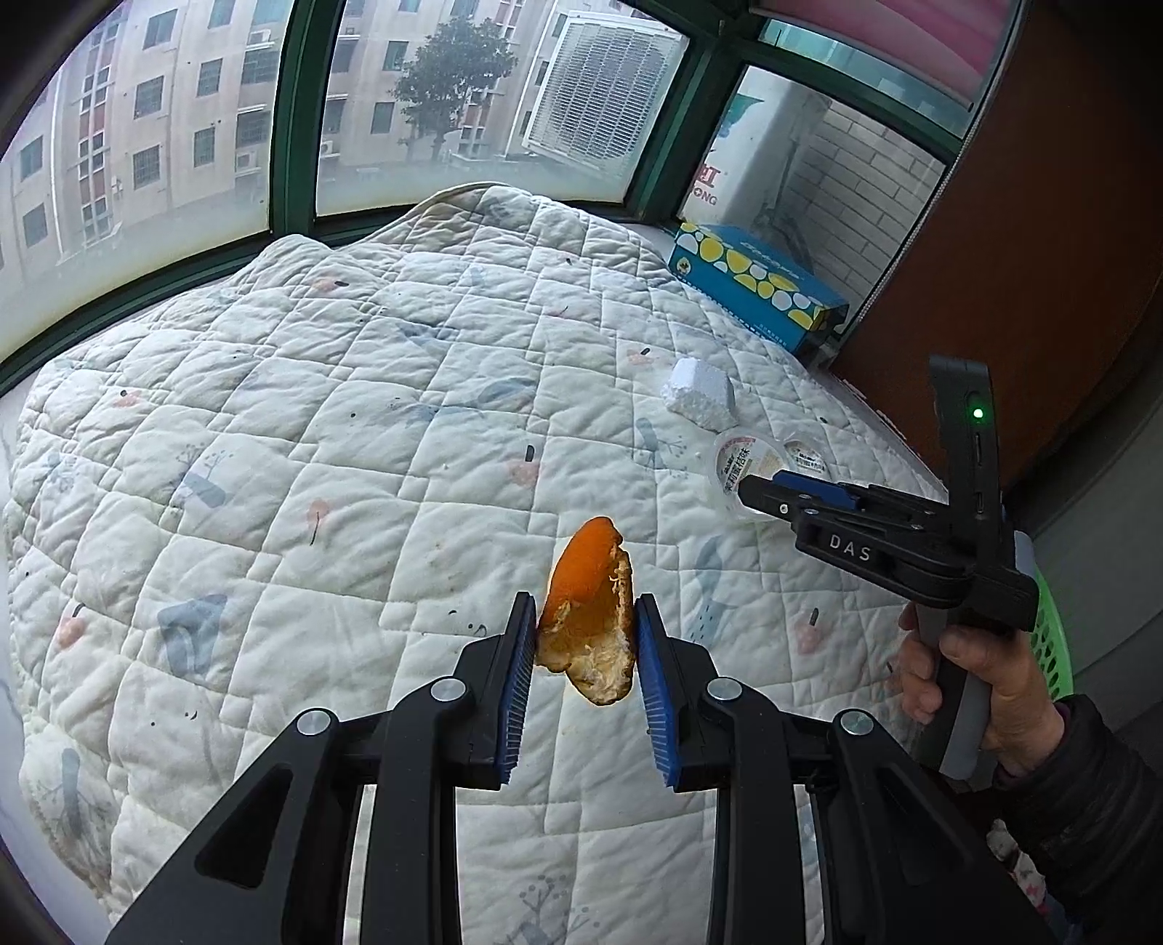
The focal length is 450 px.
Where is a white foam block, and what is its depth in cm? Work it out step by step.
Position in the image: (696, 392)
Edges: (670, 376), (734, 410)
Apparent size = sqrt((734 - 670)^2 + (410 - 376)^2) = 72 px
True size ≈ 5.7 cm
Depth = focal length * true size / apparent size = 450 * 5.7 / 72 = 35.6 cm
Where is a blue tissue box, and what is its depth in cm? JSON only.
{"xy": [753, 280], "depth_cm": 47.7}
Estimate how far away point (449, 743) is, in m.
0.07
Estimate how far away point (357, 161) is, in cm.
37.2
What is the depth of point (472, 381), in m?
0.31
